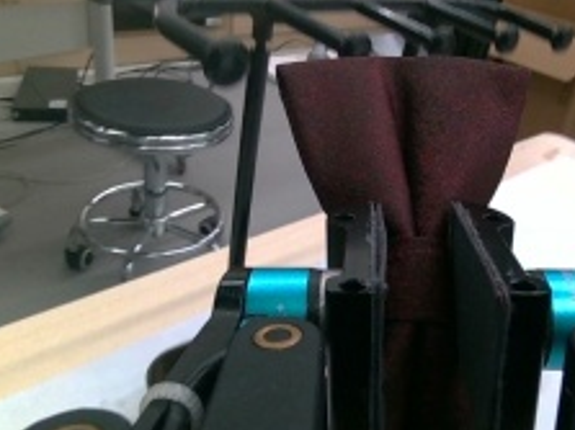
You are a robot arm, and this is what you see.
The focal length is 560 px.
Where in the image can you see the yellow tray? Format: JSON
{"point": null}
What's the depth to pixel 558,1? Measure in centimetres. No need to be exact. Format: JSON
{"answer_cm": 203}
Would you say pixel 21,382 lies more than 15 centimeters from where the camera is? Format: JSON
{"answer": true}
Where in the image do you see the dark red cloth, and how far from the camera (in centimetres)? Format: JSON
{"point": [400, 148], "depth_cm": 11}
